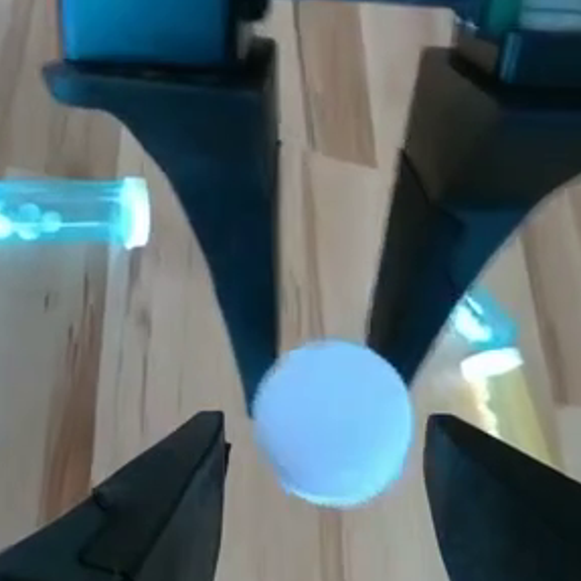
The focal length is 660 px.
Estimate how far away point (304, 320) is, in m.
0.292
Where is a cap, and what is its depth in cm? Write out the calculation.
Position in the image: (330, 424)
Endpoints: (268, 458), (406, 385)
Apparent span = √((406 - 268)² + (458 - 385)²) = 156 px
Physical span ≈ 2.4 cm
Distance from the camera = focal length · physical span / apparent span = 660 · 2.4 / 156 = 10.2 cm
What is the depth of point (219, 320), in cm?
27.7
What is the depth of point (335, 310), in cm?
30.1
